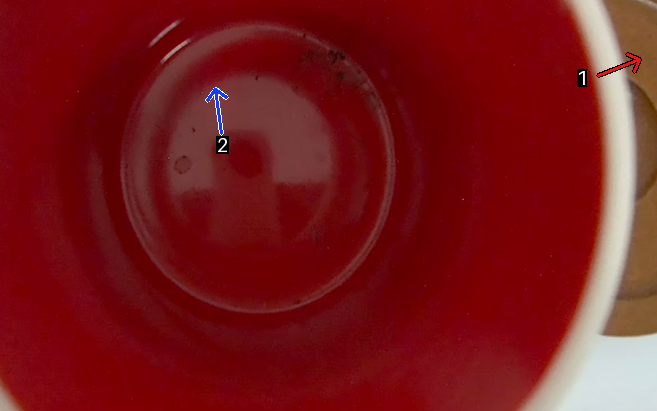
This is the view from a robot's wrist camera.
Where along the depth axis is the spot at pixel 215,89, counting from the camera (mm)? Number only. 131
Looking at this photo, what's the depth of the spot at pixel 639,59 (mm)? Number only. 159
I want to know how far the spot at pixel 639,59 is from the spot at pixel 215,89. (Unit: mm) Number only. 134
